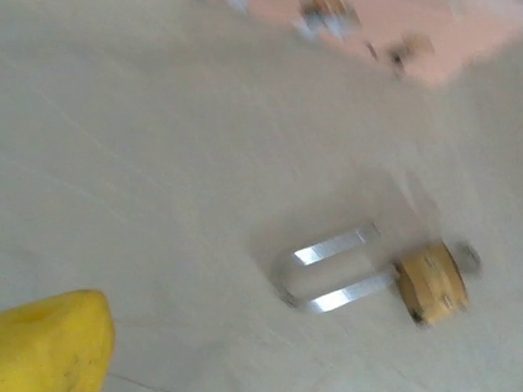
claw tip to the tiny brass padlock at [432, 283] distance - 0.129 metres
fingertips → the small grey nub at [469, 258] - 0.161 metres
